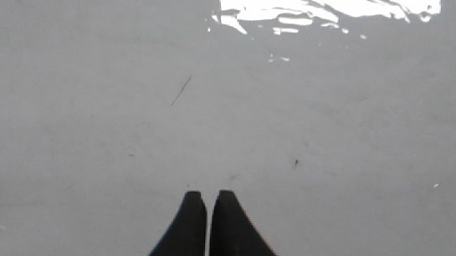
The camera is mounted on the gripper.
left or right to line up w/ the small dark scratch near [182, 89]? left
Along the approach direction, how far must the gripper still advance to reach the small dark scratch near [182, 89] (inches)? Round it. 4
